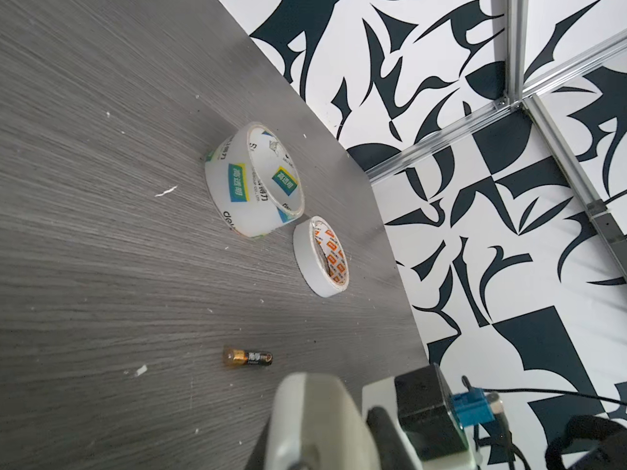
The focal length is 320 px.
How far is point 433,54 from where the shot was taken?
673 mm

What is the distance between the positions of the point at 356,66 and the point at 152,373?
0.634 meters

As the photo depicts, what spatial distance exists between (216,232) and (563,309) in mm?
770

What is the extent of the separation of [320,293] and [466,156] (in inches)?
27.15

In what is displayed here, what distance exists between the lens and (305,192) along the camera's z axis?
472mm

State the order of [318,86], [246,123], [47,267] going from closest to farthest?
[47,267]
[246,123]
[318,86]

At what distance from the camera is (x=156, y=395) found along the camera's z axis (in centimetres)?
17.6

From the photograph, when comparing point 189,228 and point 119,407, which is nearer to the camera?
point 119,407

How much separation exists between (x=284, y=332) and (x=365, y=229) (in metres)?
0.434

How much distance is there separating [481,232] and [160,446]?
2.697ft

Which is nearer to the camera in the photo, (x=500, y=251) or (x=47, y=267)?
(x=47, y=267)

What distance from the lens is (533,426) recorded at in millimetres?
666

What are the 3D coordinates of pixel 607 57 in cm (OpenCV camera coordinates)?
(69.5, -39.2, 74.2)

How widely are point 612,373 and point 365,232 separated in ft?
1.850

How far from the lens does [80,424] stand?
0.143 m

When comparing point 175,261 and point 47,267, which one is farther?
point 175,261

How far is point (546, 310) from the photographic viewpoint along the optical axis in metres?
0.700

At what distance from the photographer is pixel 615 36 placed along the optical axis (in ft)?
2.387

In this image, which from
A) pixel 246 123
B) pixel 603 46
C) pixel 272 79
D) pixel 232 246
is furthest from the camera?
pixel 603 46

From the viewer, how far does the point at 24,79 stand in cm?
18.2

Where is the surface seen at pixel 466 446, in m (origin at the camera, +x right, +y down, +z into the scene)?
(0.076, 0.098, 0.154)

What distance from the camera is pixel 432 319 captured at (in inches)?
32.10

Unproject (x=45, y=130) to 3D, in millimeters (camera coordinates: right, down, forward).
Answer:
(-144, -52, 180)
